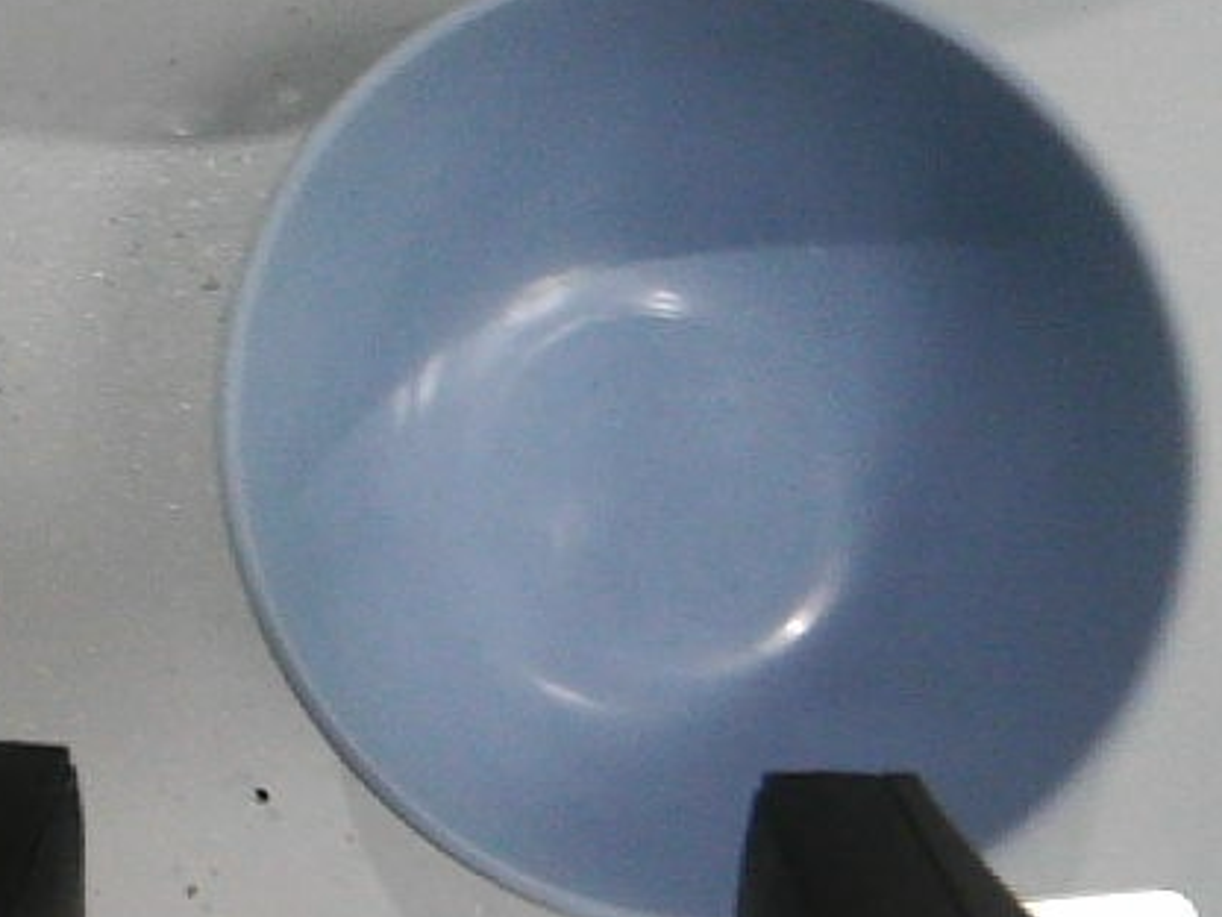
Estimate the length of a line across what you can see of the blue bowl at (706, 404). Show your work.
Physical size ~ 13.4 cm
Edge pixels: (252, 594), (1143, 268)
Size in pixels = sqrt((1143 - 252)**2 + (594 - 268)**2) = 949 px
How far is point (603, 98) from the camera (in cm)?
22.9
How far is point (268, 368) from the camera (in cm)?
21.1
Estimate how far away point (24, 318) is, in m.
0.261
